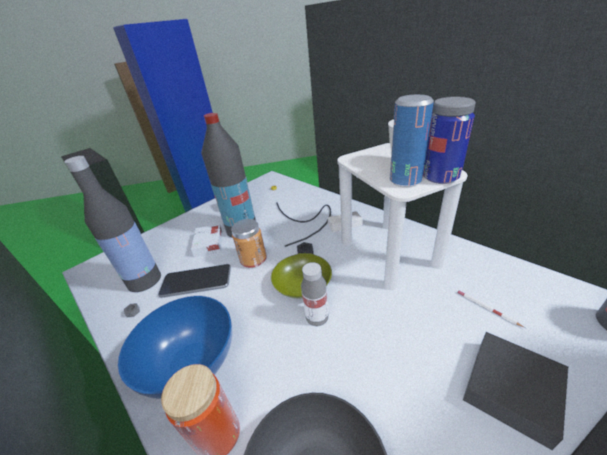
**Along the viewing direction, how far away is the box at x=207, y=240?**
About 29.5 inches

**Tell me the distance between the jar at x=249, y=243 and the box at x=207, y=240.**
About 6.6 inches

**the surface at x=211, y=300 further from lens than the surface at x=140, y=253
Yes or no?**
No

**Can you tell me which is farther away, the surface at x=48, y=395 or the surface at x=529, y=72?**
The surface at x=529, y=72

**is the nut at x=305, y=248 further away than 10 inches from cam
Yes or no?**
Yes

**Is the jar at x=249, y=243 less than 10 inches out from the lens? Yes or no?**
No

